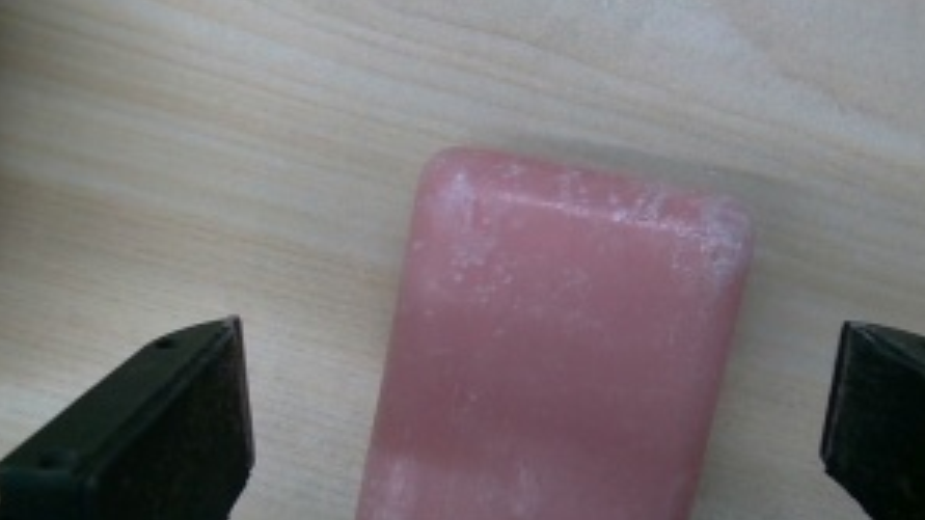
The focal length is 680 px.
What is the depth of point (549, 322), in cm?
10.3
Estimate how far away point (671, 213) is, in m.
0.100
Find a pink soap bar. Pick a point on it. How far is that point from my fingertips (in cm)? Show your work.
Where the fingertips would meet: at (532, 347), depth ≈ 11.2 cm
Pink soap bar: at (574, 278), depth ≈ 10.2 cm
Forward = object depth − fingertip depth = 10.2 − 11.2 = -1.0 cm
Right of the fingertips ≈ 0.6 cm
Down from the fingertips ≈ -1.1 cm
Total distance = √(forward² + right² + down²) = √((-1.0)² + 0.6² + (-1.1)²) = 1.6 cm
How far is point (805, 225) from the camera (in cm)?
12.6
